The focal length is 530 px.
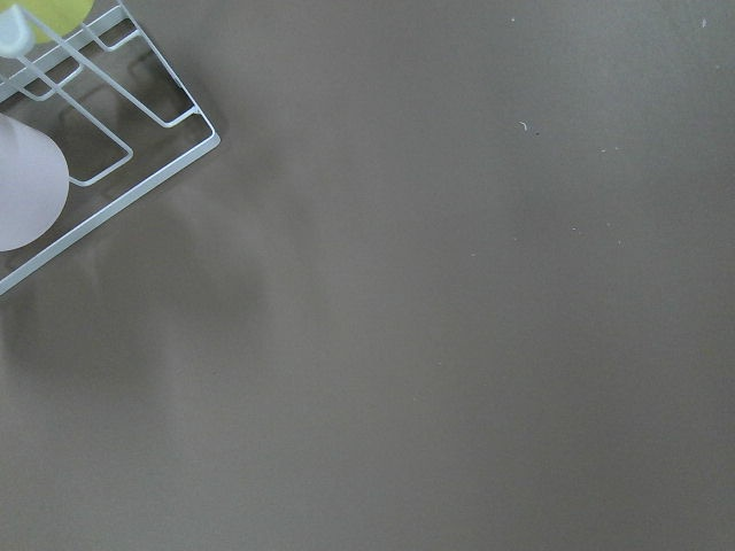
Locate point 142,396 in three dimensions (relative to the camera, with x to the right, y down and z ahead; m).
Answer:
(-0.157, 0.082, 0.372)

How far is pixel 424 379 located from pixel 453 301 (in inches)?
2.28

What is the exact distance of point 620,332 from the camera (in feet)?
1.22

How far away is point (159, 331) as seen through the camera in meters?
0.38

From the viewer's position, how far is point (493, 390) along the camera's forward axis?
0.37 m

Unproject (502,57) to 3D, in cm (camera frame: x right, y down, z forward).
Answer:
(10.1, -16.6, 40.0)

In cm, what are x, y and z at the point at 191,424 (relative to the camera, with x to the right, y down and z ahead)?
(-12.2, 10.0, 36.8)

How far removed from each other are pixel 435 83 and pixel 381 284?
0.16 meters

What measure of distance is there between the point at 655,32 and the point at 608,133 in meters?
0.09

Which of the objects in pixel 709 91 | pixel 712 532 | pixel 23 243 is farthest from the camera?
pixel 709 91

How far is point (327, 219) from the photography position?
386 millimetres

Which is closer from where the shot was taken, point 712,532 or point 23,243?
point 23,243

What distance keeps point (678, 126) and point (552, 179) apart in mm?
102

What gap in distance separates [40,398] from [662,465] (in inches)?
16.91

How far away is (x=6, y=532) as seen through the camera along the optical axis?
361 mm

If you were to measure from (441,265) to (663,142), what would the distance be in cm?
18.7

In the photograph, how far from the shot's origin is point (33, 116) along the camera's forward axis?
1.310 feet

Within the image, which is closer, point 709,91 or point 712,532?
point 712,532

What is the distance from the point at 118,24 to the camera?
40.5 centimetres

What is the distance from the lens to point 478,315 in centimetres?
37.4

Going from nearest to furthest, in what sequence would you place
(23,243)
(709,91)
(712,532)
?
(23,243)
(712,532)
(709,91)

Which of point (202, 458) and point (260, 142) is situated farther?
point (260, 142)

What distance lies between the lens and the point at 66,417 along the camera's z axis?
1.216ft
